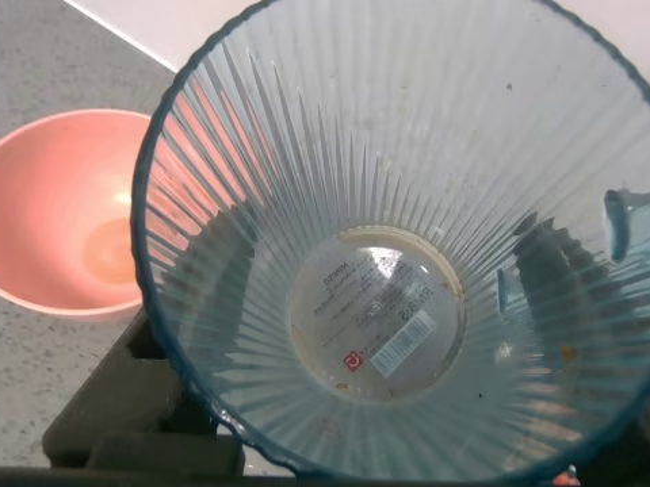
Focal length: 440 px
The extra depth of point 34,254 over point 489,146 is 17.7 centimeters.
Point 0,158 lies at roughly 27.7 centimeters from the camera.
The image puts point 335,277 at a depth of 14.4 centimeters.
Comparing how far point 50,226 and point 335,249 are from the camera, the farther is point 50,226.
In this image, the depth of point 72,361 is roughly 29.3 centimeters.
